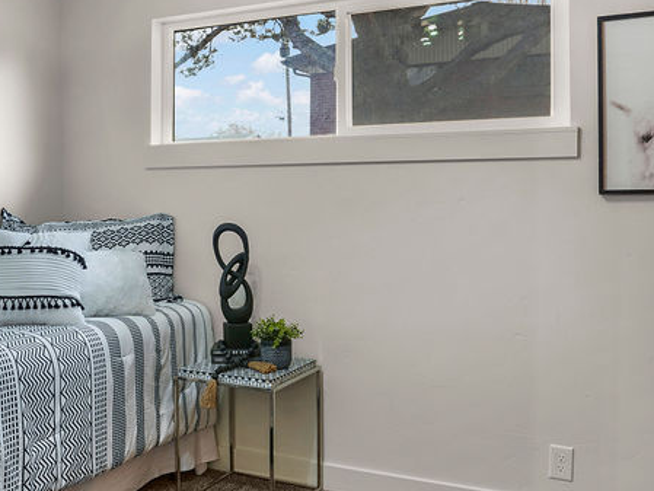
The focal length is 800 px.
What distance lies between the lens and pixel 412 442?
326 centimetres

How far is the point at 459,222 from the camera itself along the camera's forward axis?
3.14 m

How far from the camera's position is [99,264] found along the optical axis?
10.4 feet

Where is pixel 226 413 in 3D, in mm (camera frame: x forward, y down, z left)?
(3576, 746, 459)

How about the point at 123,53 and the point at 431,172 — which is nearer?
the point at 431,172

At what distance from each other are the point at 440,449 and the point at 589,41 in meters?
1.63

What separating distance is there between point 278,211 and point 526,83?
111 centimetres

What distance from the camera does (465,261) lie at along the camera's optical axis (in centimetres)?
314

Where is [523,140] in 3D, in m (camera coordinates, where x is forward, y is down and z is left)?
(3.02, -0.39, -0.71)

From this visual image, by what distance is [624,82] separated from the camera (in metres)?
2.87

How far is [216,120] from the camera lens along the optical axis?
3.69 meters

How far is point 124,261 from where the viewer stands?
10.6 feet

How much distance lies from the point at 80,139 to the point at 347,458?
1.99 metres

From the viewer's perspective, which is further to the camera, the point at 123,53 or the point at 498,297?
the point at 123,53

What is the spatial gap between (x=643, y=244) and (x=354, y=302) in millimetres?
1083

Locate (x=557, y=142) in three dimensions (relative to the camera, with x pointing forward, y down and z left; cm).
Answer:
(298, -38, -82)

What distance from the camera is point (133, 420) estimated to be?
297 centimetres

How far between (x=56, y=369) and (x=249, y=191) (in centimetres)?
123

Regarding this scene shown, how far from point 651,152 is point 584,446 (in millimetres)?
1069

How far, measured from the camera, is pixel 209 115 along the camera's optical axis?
3.70 meters

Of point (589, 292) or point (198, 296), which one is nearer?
point (589, 292)
